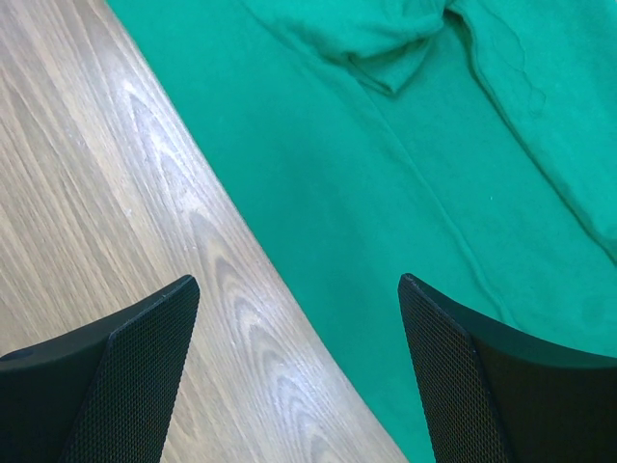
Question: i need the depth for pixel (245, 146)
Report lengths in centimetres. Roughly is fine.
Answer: Depth: 25 centimetres.

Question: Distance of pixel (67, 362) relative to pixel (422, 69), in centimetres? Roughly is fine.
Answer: About 24 centimetres, straight-line.

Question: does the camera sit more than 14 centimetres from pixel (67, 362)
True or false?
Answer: false

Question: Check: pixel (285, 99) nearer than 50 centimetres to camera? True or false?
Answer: true

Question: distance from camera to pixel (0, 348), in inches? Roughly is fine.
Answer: Depth: 11 inches.

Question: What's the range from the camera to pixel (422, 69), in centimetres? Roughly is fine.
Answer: Depth: 24 centimetres.

